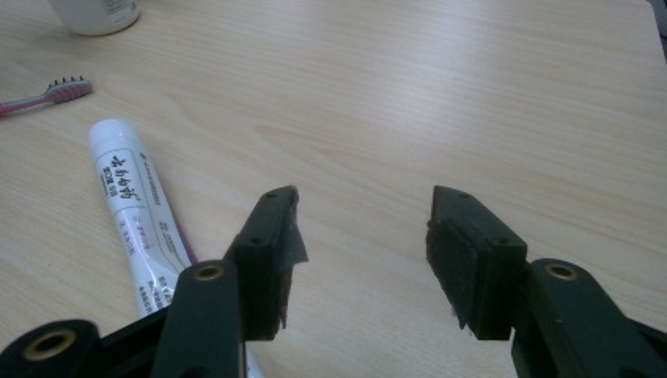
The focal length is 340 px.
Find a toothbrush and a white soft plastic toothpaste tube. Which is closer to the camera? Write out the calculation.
Toothbrush: at (65, 90), depth ≈ 26.3 cm
White soft plastic toothpaste tube: at (156, 246), depth ≈ 16.1 cm
Comparison: 16.1 < 26.3
Closer to the camera: white soft plastic toothpaste tube
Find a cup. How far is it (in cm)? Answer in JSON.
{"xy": [93, 18], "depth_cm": 31.3}
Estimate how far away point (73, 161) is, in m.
0.229
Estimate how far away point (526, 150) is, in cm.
22.6
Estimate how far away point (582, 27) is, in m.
0.321
